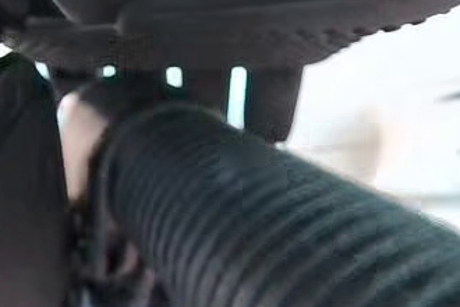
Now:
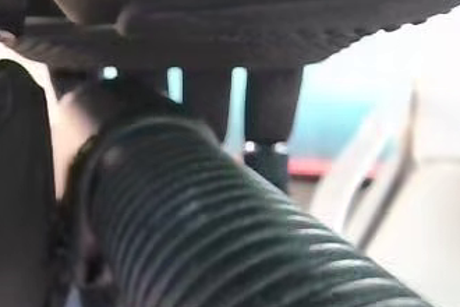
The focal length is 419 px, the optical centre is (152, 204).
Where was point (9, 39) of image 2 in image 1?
on the gripper
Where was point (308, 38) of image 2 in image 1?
on the gripper
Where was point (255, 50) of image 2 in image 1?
on the gripper
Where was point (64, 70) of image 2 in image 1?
on the gripper
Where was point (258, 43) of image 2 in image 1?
on the gripper
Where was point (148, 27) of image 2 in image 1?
on the gripper
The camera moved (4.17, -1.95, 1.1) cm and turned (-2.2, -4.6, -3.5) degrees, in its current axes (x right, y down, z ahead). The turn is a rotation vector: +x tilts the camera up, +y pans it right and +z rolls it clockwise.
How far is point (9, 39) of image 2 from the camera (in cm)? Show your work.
Same point in image 1: it moves with the camera, so can't triangulate
Depth ~ 7.0 cm
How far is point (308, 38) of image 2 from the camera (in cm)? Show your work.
Same point in image 1: it moves with the camera, so can't triangulate
Depth ~ 7.0 cm
